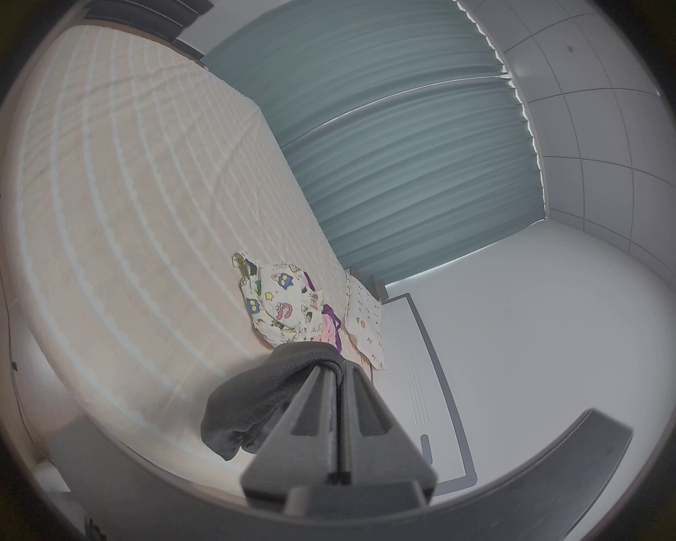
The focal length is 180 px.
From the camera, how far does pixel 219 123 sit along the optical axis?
20.58 inches

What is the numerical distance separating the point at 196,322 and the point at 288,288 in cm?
23.6

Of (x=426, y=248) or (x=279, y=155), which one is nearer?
(x=279, y=155)

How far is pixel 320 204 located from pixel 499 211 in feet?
6.180

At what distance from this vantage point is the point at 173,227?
0.291 metres

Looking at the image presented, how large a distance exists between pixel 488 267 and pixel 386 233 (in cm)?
104.1

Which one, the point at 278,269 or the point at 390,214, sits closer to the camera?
the point at 278,269

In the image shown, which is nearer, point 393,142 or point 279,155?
point 279,155

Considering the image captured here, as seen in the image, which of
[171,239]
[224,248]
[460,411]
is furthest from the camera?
[460,411]

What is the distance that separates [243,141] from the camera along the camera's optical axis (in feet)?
2.209

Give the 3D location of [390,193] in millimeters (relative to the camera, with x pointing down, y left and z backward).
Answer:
(-697, -490, -1561)

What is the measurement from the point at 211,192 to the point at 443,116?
1.898 meters

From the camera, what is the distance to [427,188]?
1.496 meters

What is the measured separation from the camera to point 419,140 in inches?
51.62

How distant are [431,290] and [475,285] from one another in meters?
0.387

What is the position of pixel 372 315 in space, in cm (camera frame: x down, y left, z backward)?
(34.3, -26.8, -135.0)

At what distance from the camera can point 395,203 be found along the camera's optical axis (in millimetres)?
1593

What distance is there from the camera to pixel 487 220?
1541 millimetres

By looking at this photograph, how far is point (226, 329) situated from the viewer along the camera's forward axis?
34.6cm

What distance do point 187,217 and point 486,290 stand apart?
5.873ft

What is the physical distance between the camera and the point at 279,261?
65.3 centimetres

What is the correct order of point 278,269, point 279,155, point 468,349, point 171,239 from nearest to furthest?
1. point 171,239
2. point 278,269
3. point 468,349
4. point 279,155

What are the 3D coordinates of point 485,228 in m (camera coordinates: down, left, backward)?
(-0.439, -1.572, -1.582)
